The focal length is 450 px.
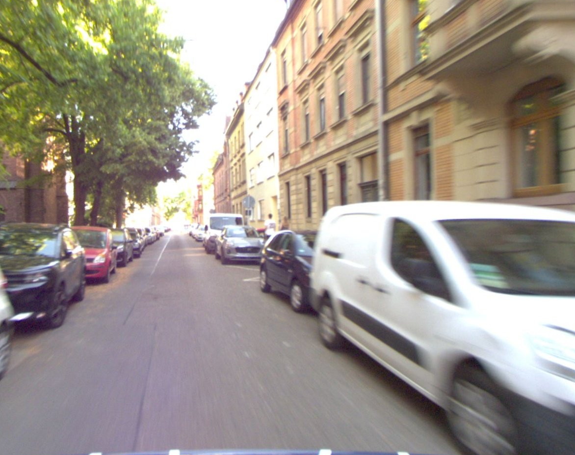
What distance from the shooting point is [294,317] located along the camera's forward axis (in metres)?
8.07

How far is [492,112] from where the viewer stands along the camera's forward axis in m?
9.93

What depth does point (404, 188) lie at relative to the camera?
13.6 m

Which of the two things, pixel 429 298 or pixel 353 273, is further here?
pixel 353 273

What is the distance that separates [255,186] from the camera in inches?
1381

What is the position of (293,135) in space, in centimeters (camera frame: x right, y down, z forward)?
(7, -473, 2394)

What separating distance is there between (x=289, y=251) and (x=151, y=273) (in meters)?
7.39

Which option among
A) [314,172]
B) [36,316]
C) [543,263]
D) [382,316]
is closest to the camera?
[382,316]

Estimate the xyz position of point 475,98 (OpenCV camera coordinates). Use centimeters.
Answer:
(347, -253, 994)

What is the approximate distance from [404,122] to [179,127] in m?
23.8

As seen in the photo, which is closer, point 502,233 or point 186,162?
point 502,233

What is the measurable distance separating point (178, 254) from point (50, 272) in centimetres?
1734

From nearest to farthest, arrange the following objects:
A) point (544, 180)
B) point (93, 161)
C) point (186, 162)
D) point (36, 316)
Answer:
point (36, 316)
point (544, 180)
point (186, 162)
point (93, 161)

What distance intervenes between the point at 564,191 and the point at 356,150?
810 cm

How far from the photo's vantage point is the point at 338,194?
1838cm

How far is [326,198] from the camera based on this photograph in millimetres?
20527

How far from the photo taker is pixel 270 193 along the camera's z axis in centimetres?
3003

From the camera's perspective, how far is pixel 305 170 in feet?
73.4

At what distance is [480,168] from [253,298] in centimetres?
535

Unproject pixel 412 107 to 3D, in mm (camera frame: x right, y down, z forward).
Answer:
(2985, -3059, 12602)

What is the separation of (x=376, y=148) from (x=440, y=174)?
3395mm

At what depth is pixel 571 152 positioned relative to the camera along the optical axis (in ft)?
27.2

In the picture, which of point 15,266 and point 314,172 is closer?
point 15,266
